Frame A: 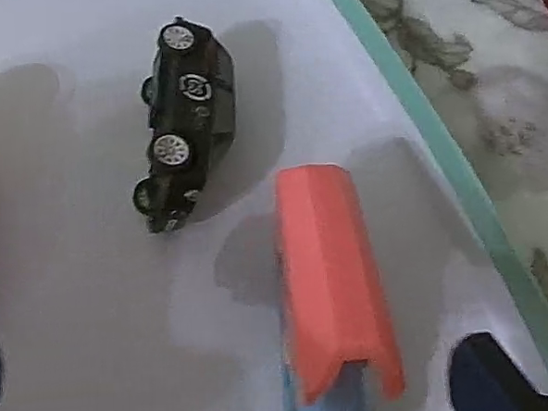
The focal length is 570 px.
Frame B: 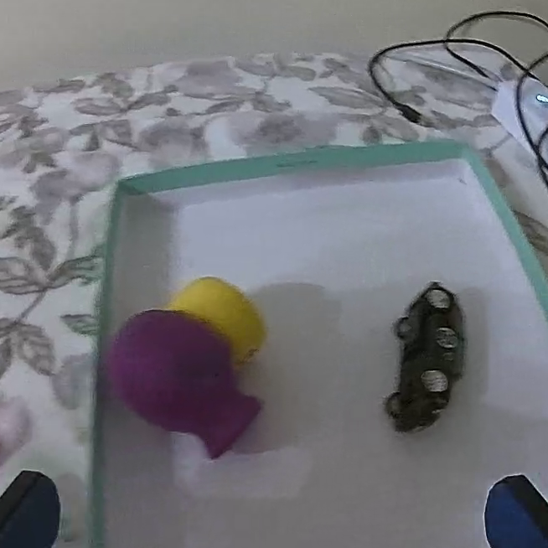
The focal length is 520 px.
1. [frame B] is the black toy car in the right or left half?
right
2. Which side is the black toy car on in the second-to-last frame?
left
